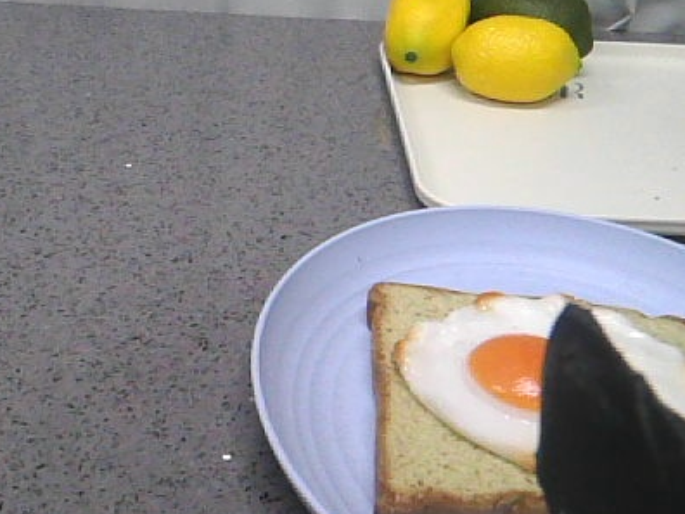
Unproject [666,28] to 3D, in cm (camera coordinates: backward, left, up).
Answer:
(-74.3, -27.7, 19.6)

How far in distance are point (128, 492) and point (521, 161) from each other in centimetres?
31.9

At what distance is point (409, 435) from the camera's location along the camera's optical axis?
0.287 meters

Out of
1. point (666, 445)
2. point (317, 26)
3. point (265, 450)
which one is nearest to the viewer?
point (666, 445)

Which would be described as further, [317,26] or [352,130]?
[317,26]

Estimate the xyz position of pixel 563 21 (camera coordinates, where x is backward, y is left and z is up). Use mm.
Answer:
(-581, -149, 159)

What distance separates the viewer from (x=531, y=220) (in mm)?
403

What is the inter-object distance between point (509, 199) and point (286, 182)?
12.4 centimetres

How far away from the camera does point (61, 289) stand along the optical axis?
1.226 ft

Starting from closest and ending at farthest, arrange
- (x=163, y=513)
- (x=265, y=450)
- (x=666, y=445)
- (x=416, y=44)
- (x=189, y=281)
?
(x=666, y=445) → (x=163, y=513) → (x=265, y=450) → (x=189, y=281) → (x=416, y=44)

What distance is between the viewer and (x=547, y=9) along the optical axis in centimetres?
58.1

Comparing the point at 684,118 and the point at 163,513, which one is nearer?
the point at 163,513

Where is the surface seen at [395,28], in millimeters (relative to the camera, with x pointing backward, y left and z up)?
(-585, -36, 158)

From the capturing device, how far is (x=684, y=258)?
0.390 meters

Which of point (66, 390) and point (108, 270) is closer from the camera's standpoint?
point (66, 390)

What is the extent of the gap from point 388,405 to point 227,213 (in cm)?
17.7

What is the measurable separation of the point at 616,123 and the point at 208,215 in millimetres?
289

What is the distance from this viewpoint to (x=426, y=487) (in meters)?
0.270

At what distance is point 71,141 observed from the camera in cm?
49.2

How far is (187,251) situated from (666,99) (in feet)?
1.240

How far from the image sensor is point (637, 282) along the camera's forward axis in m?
0.396

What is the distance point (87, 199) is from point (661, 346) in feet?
0.930

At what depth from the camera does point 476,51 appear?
55.6 cm
